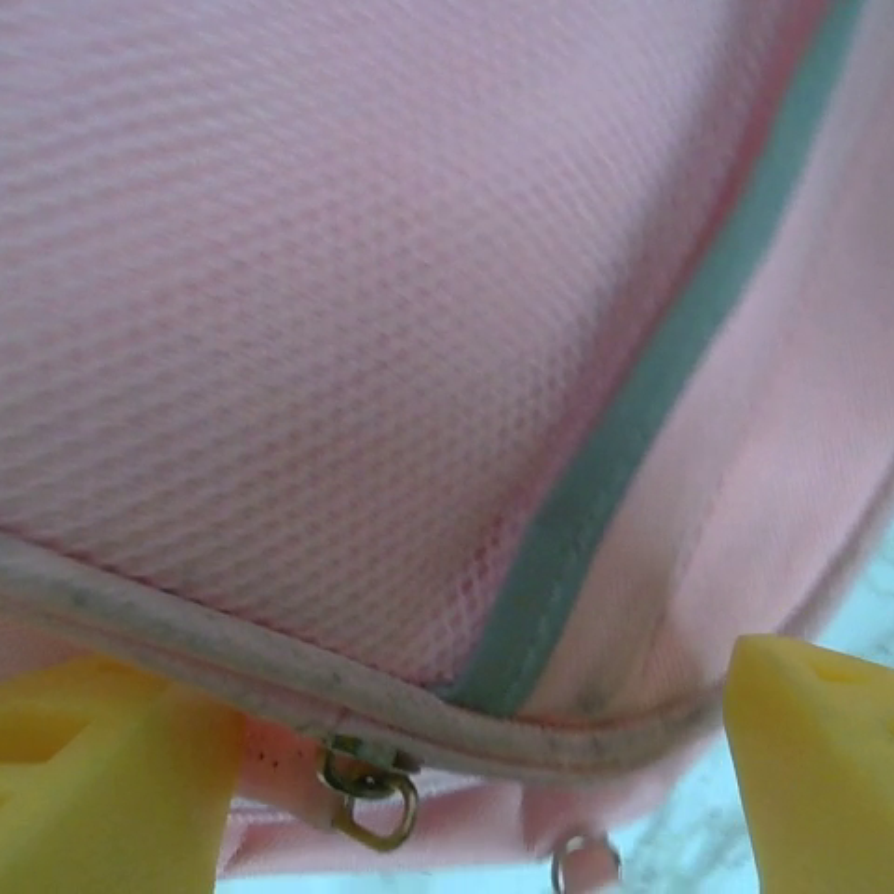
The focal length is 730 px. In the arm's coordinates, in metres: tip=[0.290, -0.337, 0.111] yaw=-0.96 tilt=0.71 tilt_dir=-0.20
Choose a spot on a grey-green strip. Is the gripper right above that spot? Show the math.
Grey-green strip: pixel (634, 447)
Spot straight below the gripper: (488, 672)
Gap right in the image ≈ 0.010 m
Gap up in the image ≈ 0.030 m
Image right, in the arm's axes = (cos(yaw), sin(yaw)) = (cos(-0.96), sin(-0.96)) = (0.574, -0.819)
Image up, in the arm's axes = (-sin(yaw), cos(yaw)) = (0.819, 0.574)
Move = gap right × image right + gap up × image up = 0.010 × (0.574, -0.819) + 0.030 × (0.819, 0.574) = (0.030, 0.009) m
New position = tip + move = (0.290, -0.337) + (0.030, 0.009) = (0.320, -0.328) m
Distance to move = √(0.030² + 0.009²) = 0.031 m
Lined up (within 0.02 m)? 0.031 ≥ 0.02, so no
